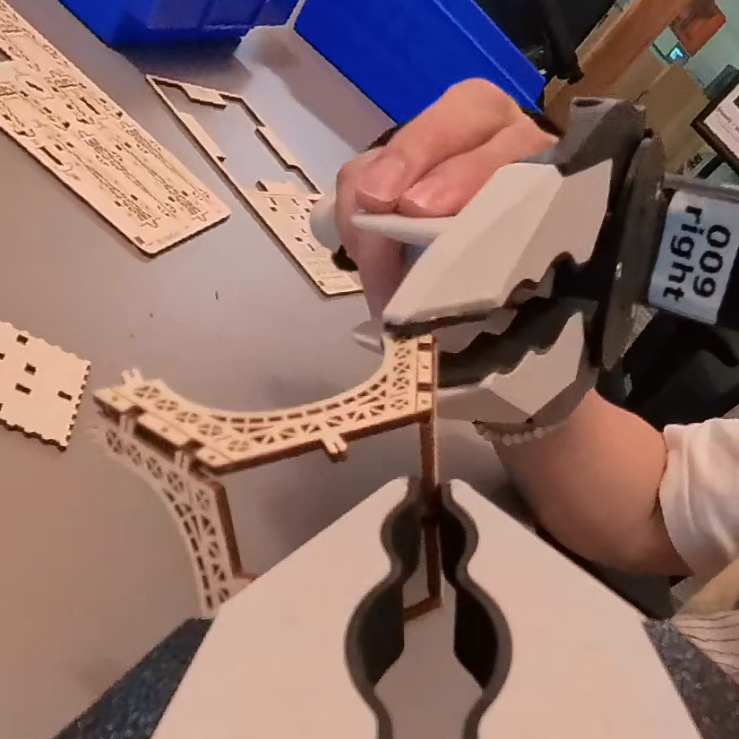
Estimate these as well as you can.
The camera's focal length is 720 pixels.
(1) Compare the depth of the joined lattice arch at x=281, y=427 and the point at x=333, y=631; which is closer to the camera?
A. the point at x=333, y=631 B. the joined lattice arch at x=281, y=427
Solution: A
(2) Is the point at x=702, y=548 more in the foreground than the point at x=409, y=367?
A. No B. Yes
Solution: A
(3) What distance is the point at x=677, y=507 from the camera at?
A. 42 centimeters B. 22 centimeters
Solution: A
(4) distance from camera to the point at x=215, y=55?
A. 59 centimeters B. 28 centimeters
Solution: A
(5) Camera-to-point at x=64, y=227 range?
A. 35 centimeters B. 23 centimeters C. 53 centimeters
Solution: A
